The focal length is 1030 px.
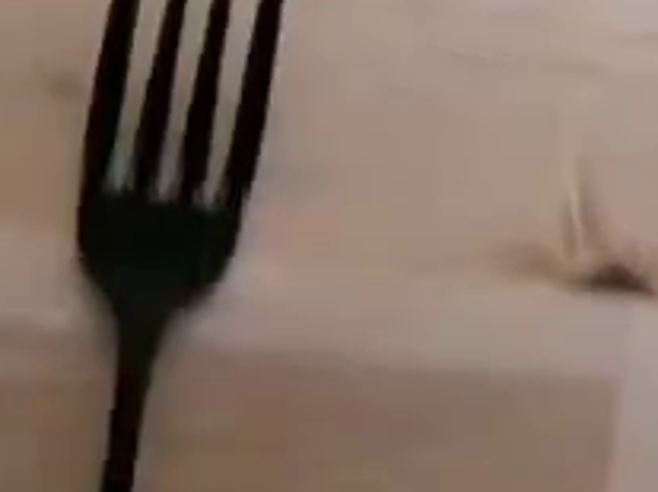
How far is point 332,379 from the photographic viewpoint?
0.139 metres

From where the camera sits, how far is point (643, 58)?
15.2cm

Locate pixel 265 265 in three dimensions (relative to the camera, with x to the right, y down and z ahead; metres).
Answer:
(-0.009, 0.003, 0.139)

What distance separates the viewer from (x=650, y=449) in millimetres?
147

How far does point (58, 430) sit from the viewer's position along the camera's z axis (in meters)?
0.131

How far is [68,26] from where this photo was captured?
137mm

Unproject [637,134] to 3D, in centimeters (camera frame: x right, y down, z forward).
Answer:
(4.0, -1.4, 15.1)

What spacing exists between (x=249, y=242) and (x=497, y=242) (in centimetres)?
3.3

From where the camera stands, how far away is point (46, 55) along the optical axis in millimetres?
136

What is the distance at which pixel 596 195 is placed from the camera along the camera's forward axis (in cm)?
14.9

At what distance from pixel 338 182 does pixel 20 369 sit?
0.161 feet

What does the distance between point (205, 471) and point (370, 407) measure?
0.078ft

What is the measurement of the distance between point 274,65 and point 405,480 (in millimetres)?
58

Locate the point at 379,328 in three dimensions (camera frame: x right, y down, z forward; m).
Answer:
(0.006, 0.011, 0.141)

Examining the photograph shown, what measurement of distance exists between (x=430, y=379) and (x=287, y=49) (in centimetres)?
4.8

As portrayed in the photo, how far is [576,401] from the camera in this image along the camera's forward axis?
0.145m

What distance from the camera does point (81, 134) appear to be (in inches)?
5.34
